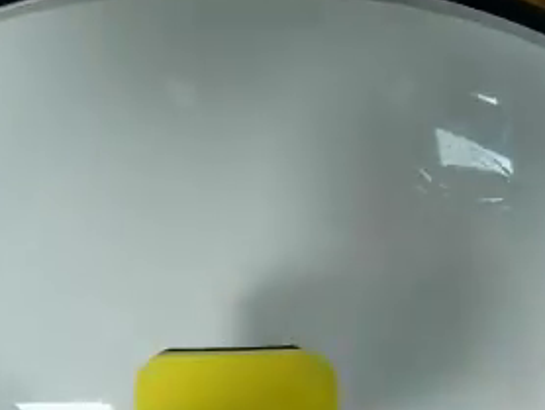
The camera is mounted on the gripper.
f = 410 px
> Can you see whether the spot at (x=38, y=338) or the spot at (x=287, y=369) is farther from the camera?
the spot at (x=38, y=338)
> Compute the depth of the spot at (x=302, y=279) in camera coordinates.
18.1 centimetres
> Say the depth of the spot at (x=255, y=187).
19.1 centimetres
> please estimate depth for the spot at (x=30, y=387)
15.3 centimetres
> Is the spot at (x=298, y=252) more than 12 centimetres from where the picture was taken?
yes
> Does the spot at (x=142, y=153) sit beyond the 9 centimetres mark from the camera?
yes
